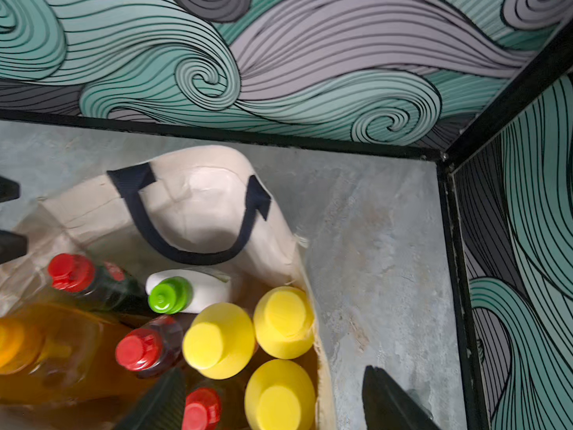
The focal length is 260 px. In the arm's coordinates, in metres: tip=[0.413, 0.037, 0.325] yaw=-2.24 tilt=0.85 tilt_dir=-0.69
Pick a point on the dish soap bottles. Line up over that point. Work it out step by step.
Dish soap bottles: at (218, 341)
Where the gripper would land: (265, 365)
Gap right in the image ≈ -0.031 m
Gap up in the image ≈ 0.015 m
Image right, in the arm's axes = (cos(yaw), sin(yaw)) = (cos(-2.24), sin(-2.24)) = (-0.620, -0.784)
Image up, in the arm's axes = (-sin(yaw), cos(yaw)) = (0.784, -0.620)
Move = gap right * image right + gap up * image up = -0.031 * (-0.620, -0.784) + 0.015 * (0.784, -0.620) = (0.031, 0.015) m
Goal = tip + move = (0.413, 0.037) + (0.031, 0.015) = (0.444, 0.052) m
Length of the move = sqrt(0.031^2 + 0.015^2) = 0.034 m
Lined up before moving (within 0.02 m)? 0.034 >= 0.02, so no
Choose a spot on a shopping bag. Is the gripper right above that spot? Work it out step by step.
Shopping bag: at (207, 199)
Where the gripper would land: (265, 365)
Gap right in the image ≈ -0.071 m
Gap up in the image ≈ 0.163 m
Image right, in the arm's axes = (cos(yaw), sin(yaw)) = (cos(-2.24), sin(-2.24)) = (-0.620, -0.784)
Image up, in the arm's axes = (-sin(yaw), cos(yaw)) = (0.784, -0.620)
Move = gap right * image right + gap up * image up = -0.071 * (-0.620, -0.784) + 0.163 * (0.784, -0.620) = (0.172, -0.045) m
Goal = tip + move = (0.413, 0.037) + (0.172, -0.045) = (0.585, -0.008) m
Length of the move = sqrt(0.172^2 + (-0.045)^2) = 0.178 m
Lined up (within 0.02 m)? 0.178 >= 0.02, so no
